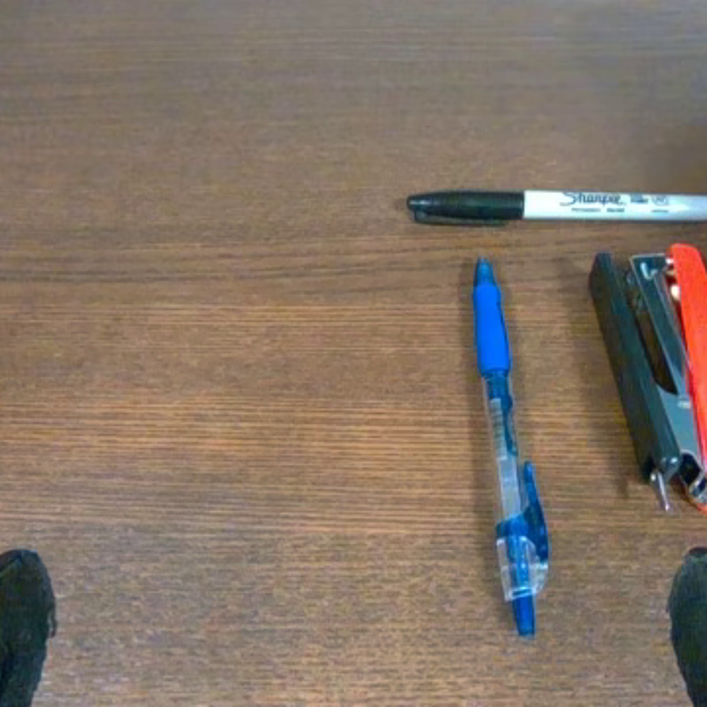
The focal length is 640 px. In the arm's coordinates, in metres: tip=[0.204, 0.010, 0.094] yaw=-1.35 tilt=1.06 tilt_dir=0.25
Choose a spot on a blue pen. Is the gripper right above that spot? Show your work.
Blue pen: at (521, 523)
Going straight down, the gripper lands at: (381, 683)
Offset right in the picture ≈ 0.045 m
Offset up in the picture ≈ 0.044 m
Picture right, in the arm's axes = (cos(yaw), sin(yaw)) = (cos(-1.35), sin(-1.35)) = (0.219, -0.976)
Picture up, in the arm's axes = (-sin(yaw), cos(yaw)) = (0.976, 0.219)
Move = offset right * picture right + offset up * picture up = 0.045 * (0.219, -0.976) + 0.044 * (0.976, 0.219) = (0.053, -0.034) m
New position = tip + move = (0.204, 0.010) + (0.053, -0.034) = (0.257, -0.024) m
Length of the move = sqrt(0.053^2 + (-0.034)^2) = 0.063 m
Lined up (within 0.02 m)? 0.063 >= 0.02, so no
